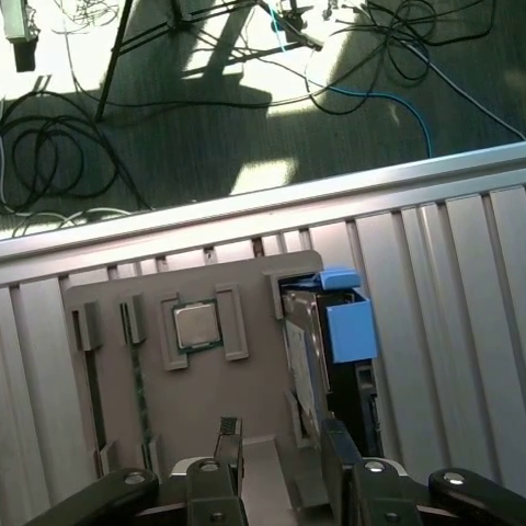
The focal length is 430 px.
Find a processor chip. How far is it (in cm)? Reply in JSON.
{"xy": [197, 324], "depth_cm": 33.7}
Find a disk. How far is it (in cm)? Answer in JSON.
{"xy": [347, 330], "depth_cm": 19.8}
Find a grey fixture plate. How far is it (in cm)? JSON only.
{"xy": [193, 407], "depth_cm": 34.3}
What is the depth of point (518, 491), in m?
0.361
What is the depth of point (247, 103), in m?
1.211
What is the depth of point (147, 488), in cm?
9.4
